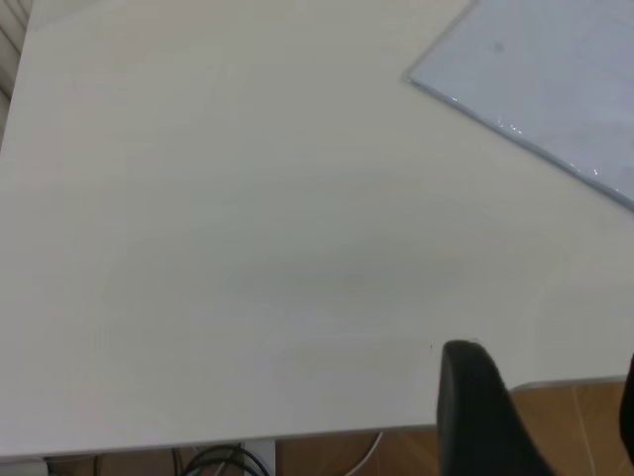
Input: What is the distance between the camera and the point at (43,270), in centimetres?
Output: 52.5
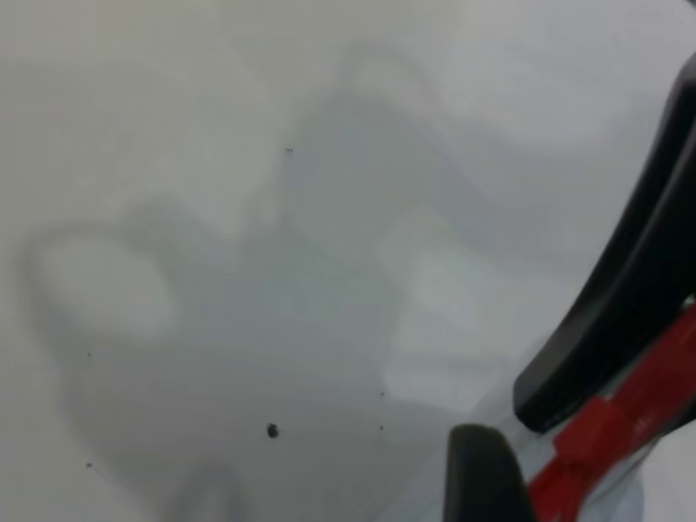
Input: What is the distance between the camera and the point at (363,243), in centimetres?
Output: 33.4
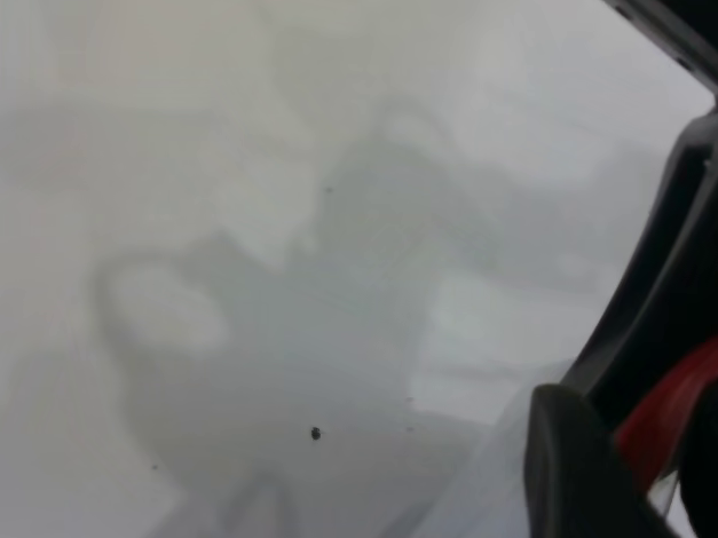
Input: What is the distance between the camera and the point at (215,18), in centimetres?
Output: 33.1
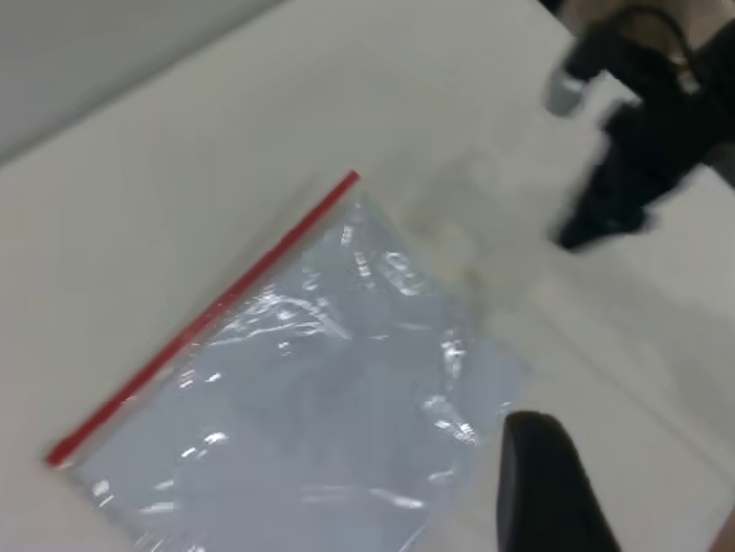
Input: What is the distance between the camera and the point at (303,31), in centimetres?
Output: 79.8
